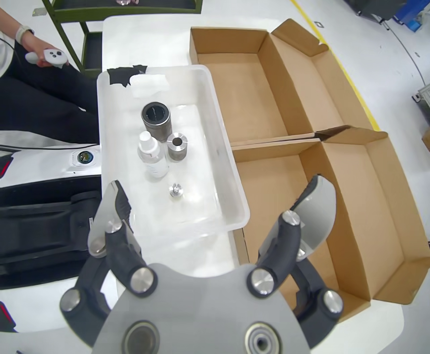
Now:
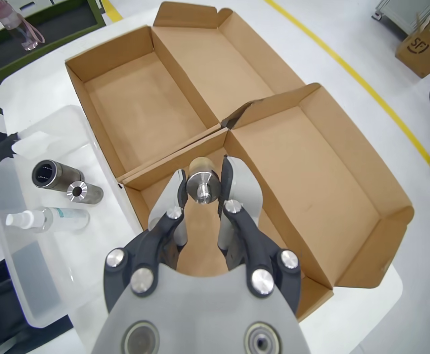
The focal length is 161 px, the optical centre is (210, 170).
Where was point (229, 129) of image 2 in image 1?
[320, 141]
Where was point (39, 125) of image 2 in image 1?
[168, 70]
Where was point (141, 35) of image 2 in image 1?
[258, 36]
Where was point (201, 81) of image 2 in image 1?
[302, 94]
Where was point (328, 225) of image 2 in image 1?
[374, 248]
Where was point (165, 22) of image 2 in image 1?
[281, 35]
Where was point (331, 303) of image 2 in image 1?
[350, 321]
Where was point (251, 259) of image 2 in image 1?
on the gripper
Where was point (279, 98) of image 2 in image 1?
[363, 132]
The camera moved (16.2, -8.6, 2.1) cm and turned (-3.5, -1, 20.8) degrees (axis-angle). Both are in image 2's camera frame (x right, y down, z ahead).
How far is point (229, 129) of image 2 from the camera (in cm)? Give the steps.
In image 1: (320, 141)
Lens distortion: too large to triangulate
Depth by eye ≈ 29.8 cm
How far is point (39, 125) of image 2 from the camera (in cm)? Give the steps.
In image 1: (168, 70)
Lens distortion: too large to triangulate
Depth by eye ≈ 26.1 cm
